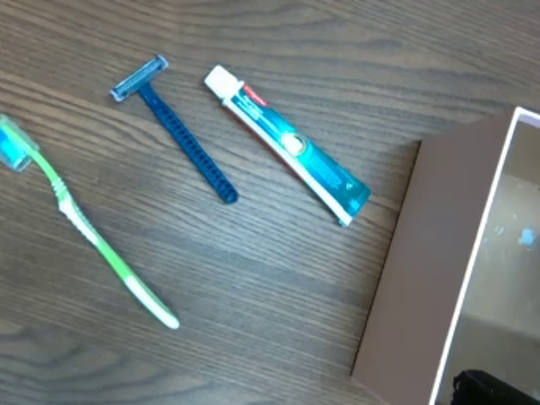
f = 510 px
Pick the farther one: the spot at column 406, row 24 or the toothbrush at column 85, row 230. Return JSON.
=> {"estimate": "spot at column 406, row 24"}
